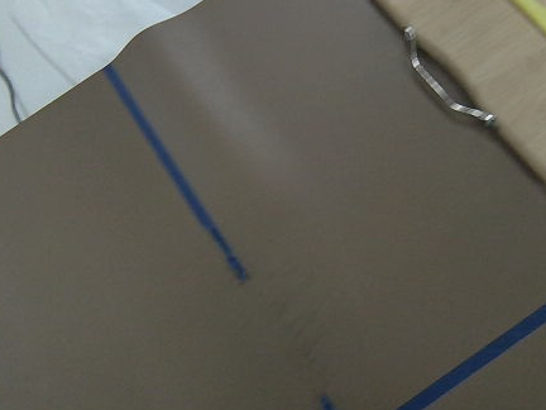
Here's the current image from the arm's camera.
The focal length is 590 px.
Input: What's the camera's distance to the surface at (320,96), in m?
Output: I'd say 0.494 metres.
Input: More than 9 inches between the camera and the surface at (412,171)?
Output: yep
